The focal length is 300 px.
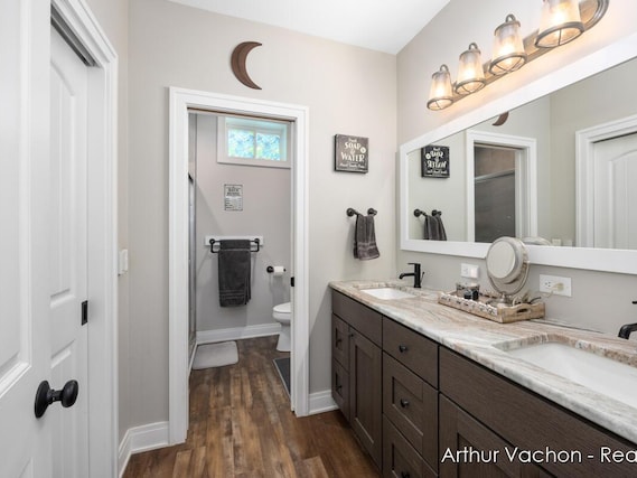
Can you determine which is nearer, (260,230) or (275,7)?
(275,7)

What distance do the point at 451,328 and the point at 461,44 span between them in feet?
5.30

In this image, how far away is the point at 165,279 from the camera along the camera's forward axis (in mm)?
1814

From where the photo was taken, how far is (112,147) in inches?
56.2

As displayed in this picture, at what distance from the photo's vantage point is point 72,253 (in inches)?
48.4

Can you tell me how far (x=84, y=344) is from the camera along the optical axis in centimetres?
133

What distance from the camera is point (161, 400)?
1812mm

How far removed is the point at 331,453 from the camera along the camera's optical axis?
1692 mm

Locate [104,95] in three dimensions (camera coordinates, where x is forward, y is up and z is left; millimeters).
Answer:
(1389, 651, 970)

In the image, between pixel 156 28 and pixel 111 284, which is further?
pixel 156 28

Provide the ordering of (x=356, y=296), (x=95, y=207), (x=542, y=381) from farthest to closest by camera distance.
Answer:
(x=356, y=296) → (x=95, y=207) → (x=542, y=381)

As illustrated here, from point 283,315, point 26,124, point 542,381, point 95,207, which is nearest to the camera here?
point 26,124

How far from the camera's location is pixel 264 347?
10.6 ft

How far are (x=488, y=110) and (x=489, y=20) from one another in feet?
1.51

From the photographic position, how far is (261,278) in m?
3.58

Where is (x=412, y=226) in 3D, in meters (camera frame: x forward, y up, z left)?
(2.14, 0.09, -0.67)

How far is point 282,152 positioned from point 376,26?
1920 mm

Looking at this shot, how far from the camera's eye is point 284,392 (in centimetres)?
234

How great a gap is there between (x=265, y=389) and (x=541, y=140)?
240cm

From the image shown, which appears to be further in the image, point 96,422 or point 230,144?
point 230,144

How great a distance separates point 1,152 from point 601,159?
1.71m

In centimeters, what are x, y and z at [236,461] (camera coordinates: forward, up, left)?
(163, -120, 44)

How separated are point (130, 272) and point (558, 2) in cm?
234
